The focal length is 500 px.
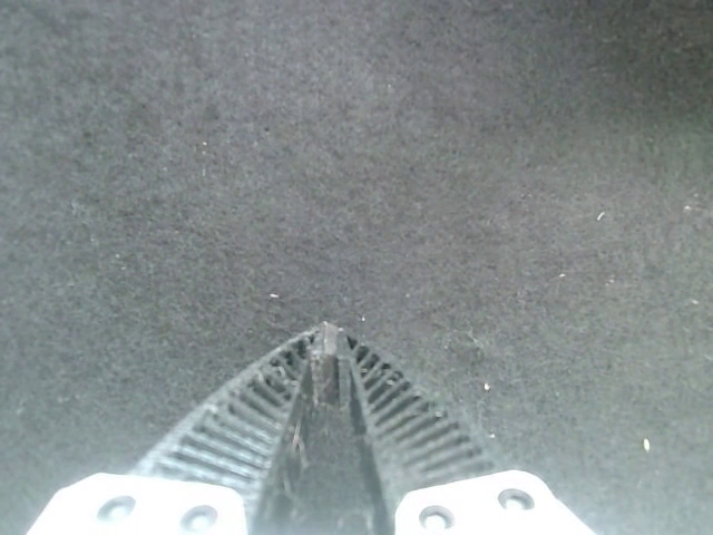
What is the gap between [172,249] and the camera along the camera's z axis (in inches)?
5.81

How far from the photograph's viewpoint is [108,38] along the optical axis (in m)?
0.16

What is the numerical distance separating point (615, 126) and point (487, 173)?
39 millimetres

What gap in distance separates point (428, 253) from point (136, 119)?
0.315 feet

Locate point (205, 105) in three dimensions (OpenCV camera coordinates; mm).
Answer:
(-44, -46, 152)

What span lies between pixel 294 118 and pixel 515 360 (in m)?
0.09

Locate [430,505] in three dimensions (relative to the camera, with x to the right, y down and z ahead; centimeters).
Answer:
(1.1, 3.5, 7.3)

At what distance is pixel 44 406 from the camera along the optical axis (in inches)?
5.70

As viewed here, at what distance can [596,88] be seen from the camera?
0.15 m

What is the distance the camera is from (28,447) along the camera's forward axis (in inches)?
5.65

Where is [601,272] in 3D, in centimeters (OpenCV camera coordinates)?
(6.9, 0.3, 14.1)

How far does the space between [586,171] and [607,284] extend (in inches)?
1.28

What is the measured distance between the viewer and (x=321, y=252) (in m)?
0.14

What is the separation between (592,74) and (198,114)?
0.12 metres

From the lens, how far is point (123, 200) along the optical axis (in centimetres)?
15.0

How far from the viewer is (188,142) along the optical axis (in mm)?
151

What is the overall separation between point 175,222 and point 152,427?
58 mm

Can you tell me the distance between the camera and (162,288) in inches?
5.76
